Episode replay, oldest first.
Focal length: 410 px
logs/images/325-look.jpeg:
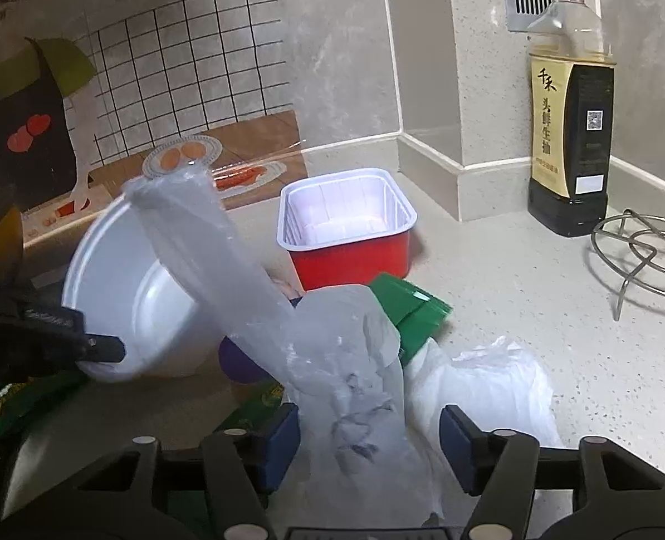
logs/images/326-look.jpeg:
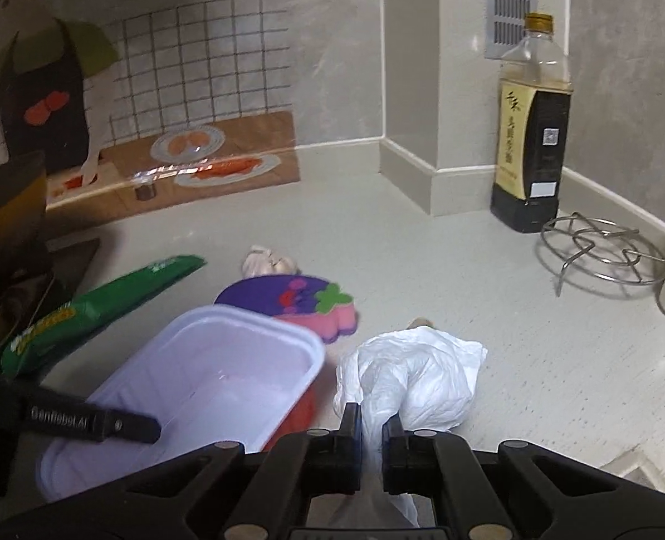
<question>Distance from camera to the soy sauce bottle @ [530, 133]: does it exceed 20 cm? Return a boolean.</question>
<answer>true</answer>
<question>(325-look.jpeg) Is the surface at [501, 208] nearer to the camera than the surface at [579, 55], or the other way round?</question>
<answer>the surface at [579, 55]</answer>
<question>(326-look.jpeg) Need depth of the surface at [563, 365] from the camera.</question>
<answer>roughly 27.5 cm</answer>
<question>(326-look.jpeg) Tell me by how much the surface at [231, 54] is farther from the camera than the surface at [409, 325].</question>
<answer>roughly 22.6 cm</answer>
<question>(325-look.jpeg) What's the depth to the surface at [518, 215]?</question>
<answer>roughly 42.9 cm</answer>
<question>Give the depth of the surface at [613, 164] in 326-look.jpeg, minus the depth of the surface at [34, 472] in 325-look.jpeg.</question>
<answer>19.7 cm</answer>
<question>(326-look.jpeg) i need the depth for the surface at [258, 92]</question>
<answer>roughly 59.3 cm</answer>
